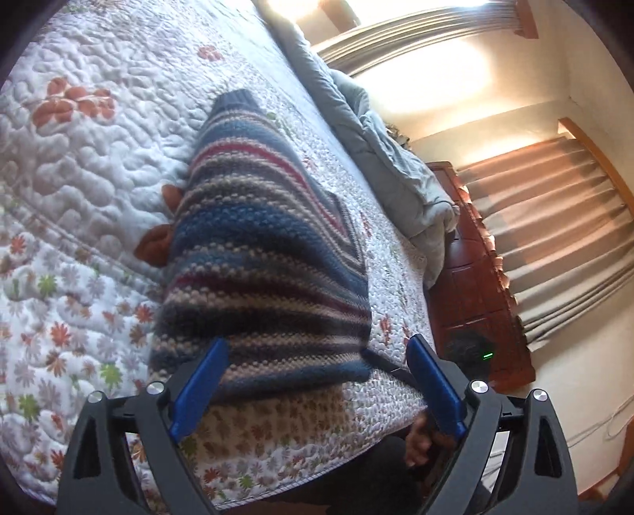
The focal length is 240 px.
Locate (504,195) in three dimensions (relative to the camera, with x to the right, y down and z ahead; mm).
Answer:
(1322, -519, 1280)

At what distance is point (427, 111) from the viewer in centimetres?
176.5

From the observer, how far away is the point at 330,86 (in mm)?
833

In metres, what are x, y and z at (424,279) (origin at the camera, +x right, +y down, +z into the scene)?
(0.599, 0.056, 1.264)

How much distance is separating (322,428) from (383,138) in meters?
1.17

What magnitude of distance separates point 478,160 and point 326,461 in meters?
2.25

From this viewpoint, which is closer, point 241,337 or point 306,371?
point 241,337

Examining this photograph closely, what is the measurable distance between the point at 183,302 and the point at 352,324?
0.17m

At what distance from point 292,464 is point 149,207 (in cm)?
24.2

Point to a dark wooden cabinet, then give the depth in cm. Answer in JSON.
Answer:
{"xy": [476, 285], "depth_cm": 122.0}

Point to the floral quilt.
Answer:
(79,166)

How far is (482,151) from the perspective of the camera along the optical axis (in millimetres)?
1606

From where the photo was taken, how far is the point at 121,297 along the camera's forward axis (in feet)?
0.35

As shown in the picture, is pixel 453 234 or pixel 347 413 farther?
pixel 453 234

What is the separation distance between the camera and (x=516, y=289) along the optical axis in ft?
3.49

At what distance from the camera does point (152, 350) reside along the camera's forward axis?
0.10 meters

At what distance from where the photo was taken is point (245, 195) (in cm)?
12.6

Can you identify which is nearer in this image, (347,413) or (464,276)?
(347,413)

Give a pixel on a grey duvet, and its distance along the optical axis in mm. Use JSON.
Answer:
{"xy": [377, 139], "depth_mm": 918}

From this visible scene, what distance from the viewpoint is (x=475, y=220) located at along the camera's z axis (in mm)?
1400

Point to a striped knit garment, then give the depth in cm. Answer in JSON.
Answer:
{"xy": [262, 254], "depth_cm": 12.7}
